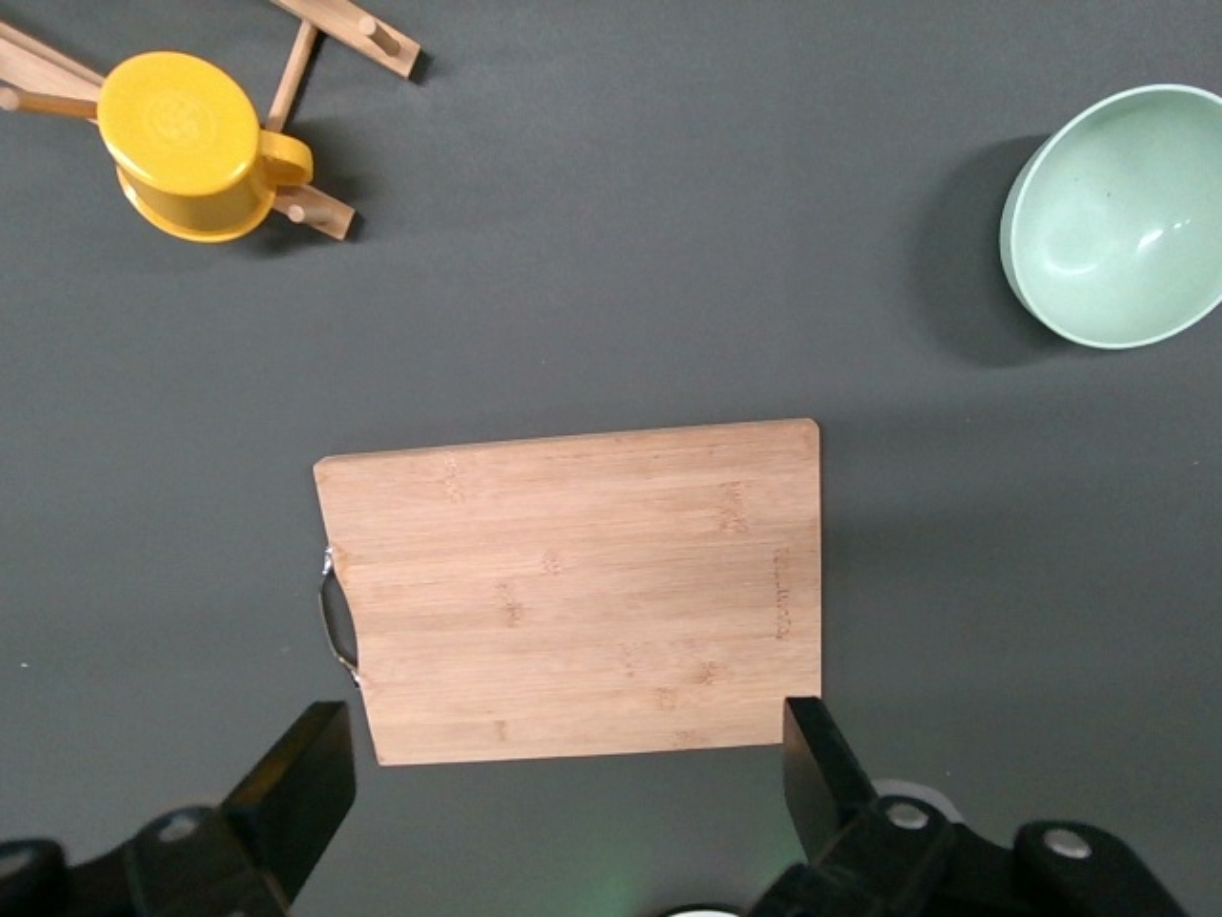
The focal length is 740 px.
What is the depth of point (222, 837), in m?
0.103
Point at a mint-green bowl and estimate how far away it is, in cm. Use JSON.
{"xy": [1114, 209], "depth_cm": 43.8}
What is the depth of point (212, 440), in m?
0.497
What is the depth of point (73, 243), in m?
0.463
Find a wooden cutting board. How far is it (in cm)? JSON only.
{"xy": [604, 593], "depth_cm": 50.8}
